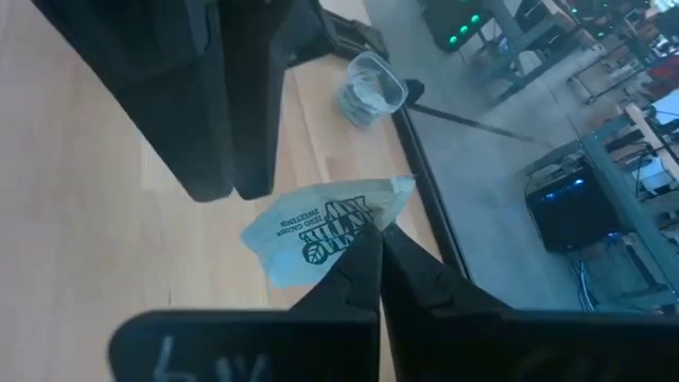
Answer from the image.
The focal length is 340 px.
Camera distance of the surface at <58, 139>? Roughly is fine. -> 252 mm
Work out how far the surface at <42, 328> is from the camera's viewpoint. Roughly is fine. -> 200 mm
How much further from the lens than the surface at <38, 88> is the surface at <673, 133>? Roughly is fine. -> 1997 mm
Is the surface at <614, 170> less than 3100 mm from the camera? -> Yes
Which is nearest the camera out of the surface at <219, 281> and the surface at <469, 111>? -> The surface at <219, 281>
